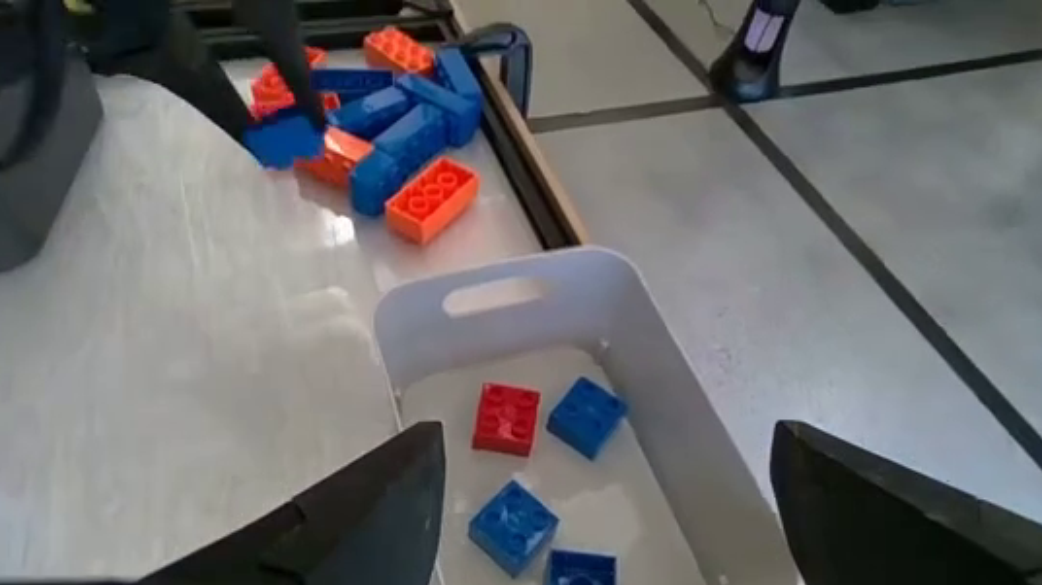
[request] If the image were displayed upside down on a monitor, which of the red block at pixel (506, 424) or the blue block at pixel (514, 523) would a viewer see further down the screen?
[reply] The red block.
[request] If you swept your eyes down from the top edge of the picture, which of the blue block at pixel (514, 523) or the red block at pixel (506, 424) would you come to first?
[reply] The red block.
